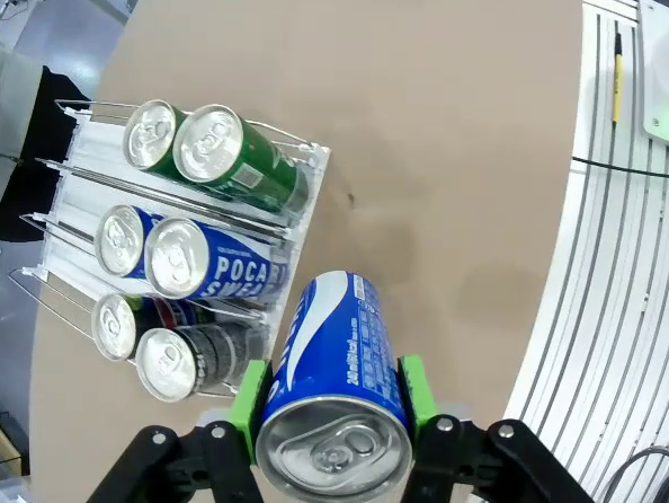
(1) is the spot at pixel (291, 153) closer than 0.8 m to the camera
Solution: Yes
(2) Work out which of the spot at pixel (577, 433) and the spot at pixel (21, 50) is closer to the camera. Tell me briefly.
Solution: Looks like the spot at pixel (577, 433).
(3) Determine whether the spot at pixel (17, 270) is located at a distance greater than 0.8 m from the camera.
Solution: Yes
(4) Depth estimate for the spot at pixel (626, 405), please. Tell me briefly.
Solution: Close to 0.387 m.
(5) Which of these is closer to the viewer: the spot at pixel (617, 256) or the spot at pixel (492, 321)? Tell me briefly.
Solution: The nearer one is the spot at pixel (492, 321).
